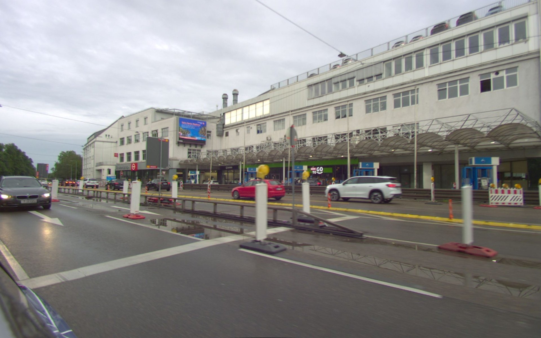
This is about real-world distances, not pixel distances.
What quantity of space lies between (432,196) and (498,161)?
684 centimetres

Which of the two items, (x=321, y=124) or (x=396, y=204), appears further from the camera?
(x=321, y=124)

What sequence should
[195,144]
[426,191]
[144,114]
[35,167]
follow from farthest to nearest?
[144,114] > [195,144] > [35,167] > [426,191]

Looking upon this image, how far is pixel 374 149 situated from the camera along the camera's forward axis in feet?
91.7

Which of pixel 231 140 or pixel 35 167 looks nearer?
pixel 35 167

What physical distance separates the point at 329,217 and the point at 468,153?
2177cm

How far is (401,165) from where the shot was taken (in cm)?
3636

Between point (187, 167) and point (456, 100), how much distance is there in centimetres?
4511

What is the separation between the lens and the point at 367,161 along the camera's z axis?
3508 cm

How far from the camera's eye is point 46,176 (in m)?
39.1

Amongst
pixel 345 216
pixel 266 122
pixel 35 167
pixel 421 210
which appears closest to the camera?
pixel 345 216

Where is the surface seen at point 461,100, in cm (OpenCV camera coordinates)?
(1944, -653, 2806)

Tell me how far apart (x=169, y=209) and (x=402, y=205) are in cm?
1231

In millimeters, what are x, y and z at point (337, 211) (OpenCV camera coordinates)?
(3259, 1941, 12926)

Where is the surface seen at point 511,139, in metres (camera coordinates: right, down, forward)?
(19.30, -2.21, 22.14)

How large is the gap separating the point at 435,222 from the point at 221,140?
5472 cm

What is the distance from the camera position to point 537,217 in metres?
10.5

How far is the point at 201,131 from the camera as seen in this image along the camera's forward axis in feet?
188

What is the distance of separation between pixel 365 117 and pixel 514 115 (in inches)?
570

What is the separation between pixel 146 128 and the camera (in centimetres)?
6214

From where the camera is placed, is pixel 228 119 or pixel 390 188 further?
pixel 228 119

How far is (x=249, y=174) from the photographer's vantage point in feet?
142

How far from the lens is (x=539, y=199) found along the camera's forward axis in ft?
53.0
